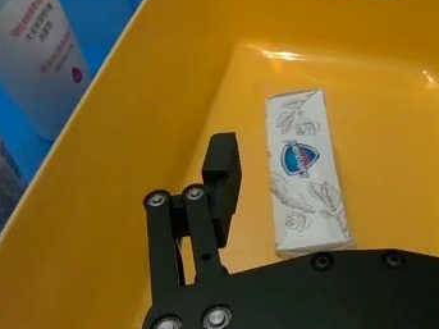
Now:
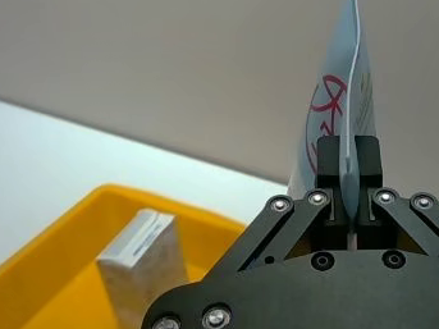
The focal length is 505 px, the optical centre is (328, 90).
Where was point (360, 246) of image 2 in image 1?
moved
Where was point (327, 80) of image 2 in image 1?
moved
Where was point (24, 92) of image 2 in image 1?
out of view
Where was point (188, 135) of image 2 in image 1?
out of view
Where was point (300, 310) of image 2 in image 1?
on the gripper
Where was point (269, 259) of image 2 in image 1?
on the gripper
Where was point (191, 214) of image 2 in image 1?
out of view
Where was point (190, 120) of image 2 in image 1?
out of view
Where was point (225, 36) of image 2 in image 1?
out of view
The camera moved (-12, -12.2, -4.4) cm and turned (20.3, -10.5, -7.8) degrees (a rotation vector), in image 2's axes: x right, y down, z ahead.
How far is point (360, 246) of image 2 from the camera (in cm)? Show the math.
In image 1: it moved, so can't triangulate
Depth by eye ≈ 15.4 cm
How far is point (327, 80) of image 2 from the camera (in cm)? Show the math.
In image 1: it moved, so can't triangulate
Depth by eye ≈ 18.3 cm
